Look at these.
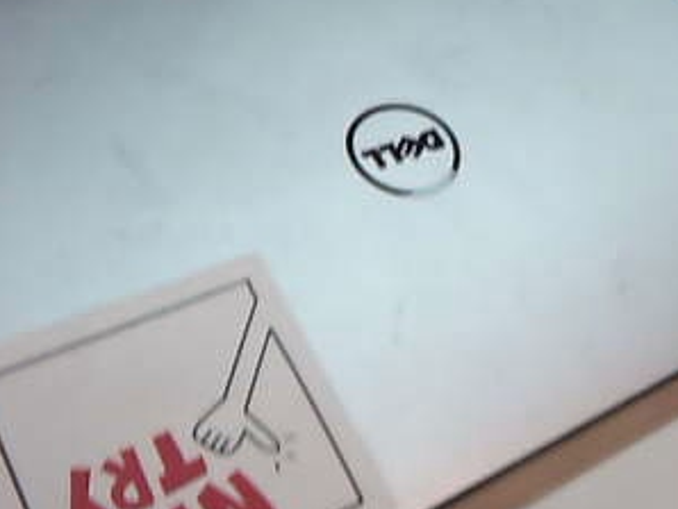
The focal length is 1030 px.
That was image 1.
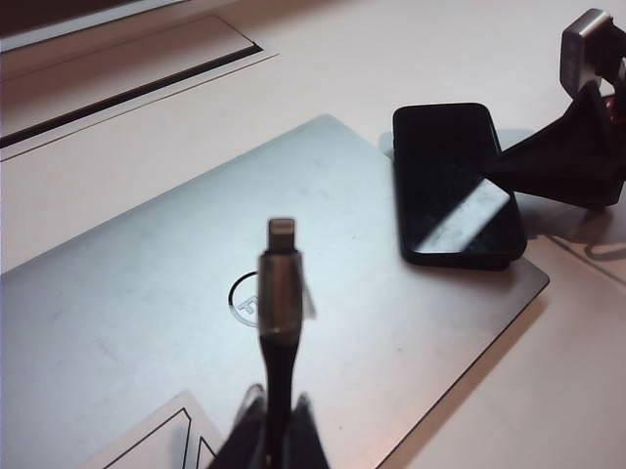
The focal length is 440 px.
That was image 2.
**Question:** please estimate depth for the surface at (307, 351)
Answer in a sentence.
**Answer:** The camera is 25.9 centimeters from the surface at (307, 351).

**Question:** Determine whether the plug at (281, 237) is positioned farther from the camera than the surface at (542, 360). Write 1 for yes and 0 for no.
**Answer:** 0

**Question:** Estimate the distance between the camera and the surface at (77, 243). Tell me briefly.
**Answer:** 29.0 centimeters.

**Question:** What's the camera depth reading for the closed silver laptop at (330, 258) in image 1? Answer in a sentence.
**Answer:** I'd estimate 33.2 centimeters.

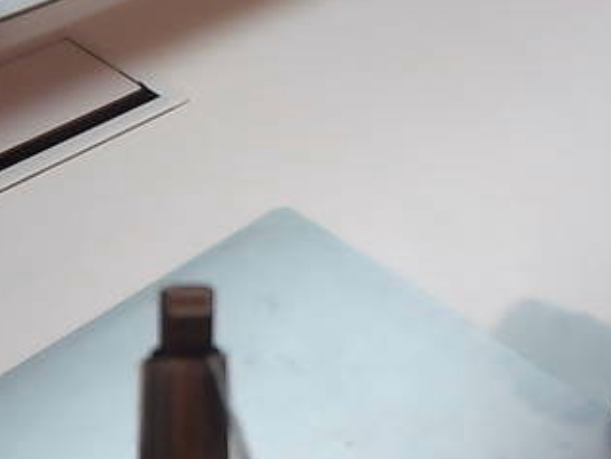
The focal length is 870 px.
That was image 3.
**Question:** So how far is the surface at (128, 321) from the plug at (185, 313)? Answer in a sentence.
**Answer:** My estimate is 27.5 centimeters.

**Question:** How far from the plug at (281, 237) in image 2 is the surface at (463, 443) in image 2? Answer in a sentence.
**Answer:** They're about 21.7 centimeters apart.

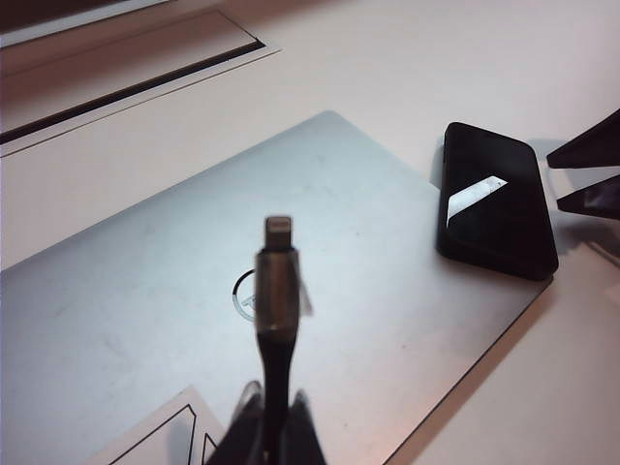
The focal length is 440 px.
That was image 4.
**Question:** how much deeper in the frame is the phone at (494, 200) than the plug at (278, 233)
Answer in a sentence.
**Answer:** The phone at (494, 200) is farther by 24.1 centimeters.

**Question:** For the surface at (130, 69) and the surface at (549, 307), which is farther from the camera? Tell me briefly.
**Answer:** The surface at (130, 69), I'd say.

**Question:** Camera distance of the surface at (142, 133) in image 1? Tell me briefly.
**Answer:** Looks like 34.6 centimeters.

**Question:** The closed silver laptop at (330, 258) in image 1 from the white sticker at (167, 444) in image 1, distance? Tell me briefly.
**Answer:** About 7.6 centimeters apart.

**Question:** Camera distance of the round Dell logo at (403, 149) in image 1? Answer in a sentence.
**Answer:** The round Dell logo at (403, 149) in image 1 sits about 36.0 centimeters away.

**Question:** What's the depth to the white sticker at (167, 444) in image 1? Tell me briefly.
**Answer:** Roughly 29.4 centimeters.

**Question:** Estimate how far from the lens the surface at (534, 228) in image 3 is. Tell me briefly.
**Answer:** Maybe 44.6 centimeters.

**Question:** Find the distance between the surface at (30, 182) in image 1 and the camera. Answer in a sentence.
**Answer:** I'd estimate 33.0 centimeters.

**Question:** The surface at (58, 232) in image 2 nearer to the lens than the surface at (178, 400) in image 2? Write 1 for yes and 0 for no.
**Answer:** 0

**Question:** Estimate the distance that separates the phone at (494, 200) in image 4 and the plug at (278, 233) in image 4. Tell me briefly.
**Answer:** Somewhere around 28.1 centimeters.

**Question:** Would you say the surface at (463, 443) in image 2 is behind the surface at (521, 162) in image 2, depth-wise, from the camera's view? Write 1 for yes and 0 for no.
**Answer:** 0

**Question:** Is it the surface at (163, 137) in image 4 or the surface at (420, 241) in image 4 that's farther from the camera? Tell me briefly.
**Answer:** The surface at (163, 137) in image 4, I'd say.

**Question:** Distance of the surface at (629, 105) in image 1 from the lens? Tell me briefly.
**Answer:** Around 38.7 centimeters.

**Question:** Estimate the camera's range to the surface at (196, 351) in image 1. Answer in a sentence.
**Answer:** I'd say 30.9 centimeters.

